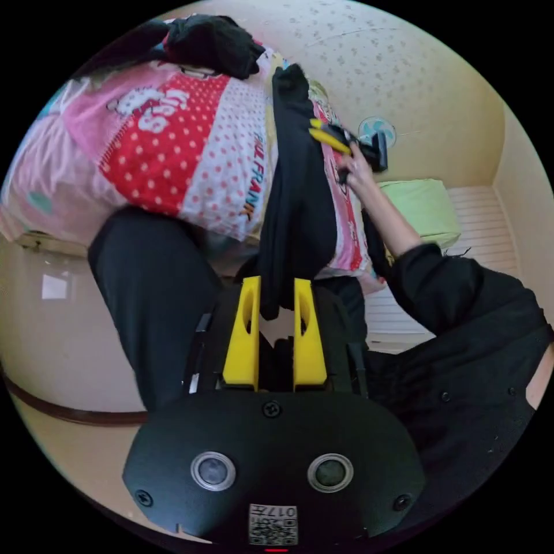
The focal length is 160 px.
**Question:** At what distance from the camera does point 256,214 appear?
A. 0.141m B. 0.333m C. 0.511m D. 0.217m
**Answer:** D. 0.217m

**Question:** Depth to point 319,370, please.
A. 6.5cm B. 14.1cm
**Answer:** A. 6.5cm

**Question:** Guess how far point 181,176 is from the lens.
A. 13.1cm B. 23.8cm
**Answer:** A. 13.1cm

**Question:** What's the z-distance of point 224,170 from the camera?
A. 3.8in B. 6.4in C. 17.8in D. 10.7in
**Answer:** B. 6.4in

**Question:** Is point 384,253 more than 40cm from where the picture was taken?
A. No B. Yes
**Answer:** B. Yes

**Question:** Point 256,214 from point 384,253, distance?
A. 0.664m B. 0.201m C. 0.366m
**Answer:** A. 0.664m

